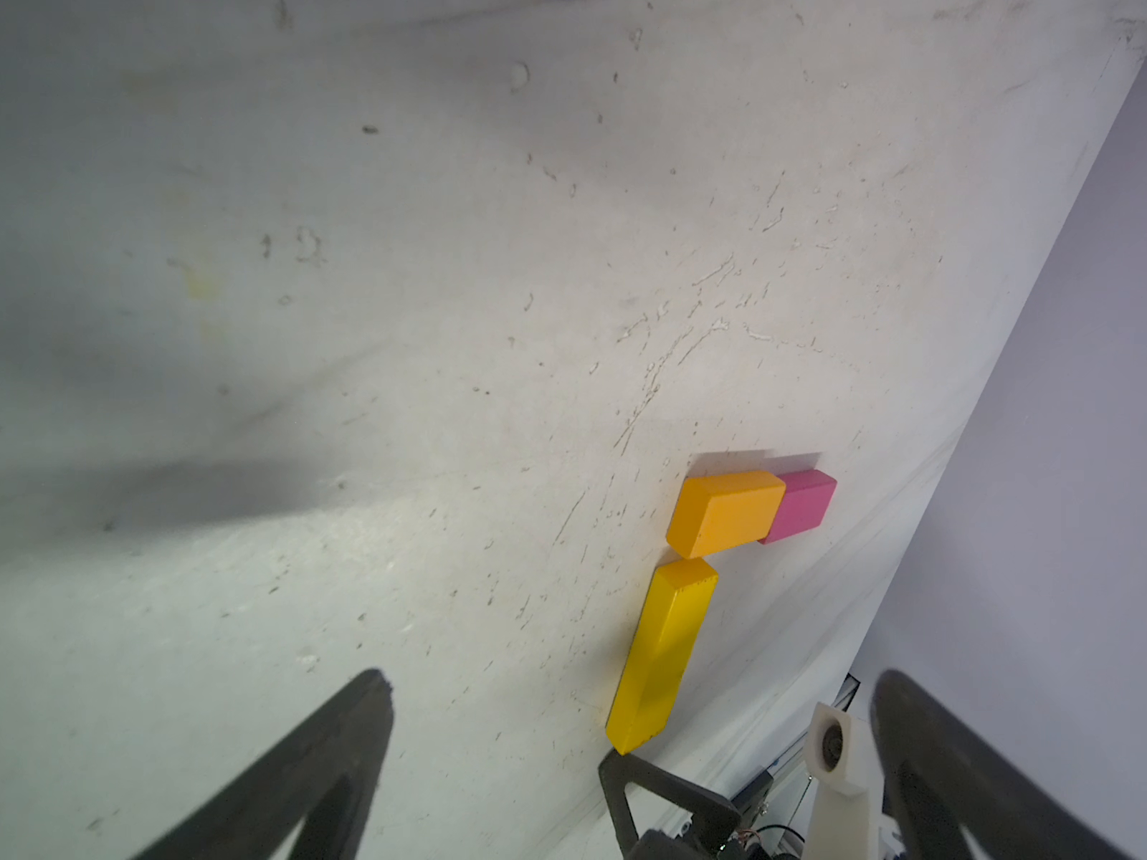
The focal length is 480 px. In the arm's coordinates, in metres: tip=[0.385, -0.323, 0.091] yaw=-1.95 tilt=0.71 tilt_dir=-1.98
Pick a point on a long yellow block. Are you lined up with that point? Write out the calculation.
Long yellow block: pixel (664, 656)
Going straight down, the gripper lands at: (483, 519)
Gap right in the picture ≈ 0.065 m
Gap up in the picture ≈ -0.101 m
Picture right, in the arm's axes = (cos(yaw), sin(yaw)) = (cos(-1.95), sin(-1.95)) = (-0.370, -0.929)
Picture up, in the arm's axes = (-sin(yaw), cos(yaw)) = (0.929, -0.370)
Move = gap right * picture right + gap up * picture up = 0.065 * (-0.370, -0.929) + (-0.101) * (0.929, -0.370) = (-0.118, -0.023) m
Goal = tip + move = (0.385, -0.323) + (-0.118, -0.023) = (0.267, -0.346) m
Length of the move = sqrt((-0.118)^2 + (-0.023)^2) = 0.120 m
Lined up (within 0.02 m)? 0.120 >= 0.02, so no
